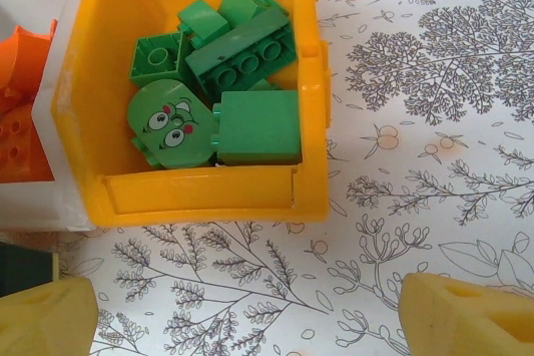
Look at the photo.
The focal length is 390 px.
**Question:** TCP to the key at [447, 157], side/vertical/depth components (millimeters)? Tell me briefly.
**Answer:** I can't answer that: there isn't a key in the photo.

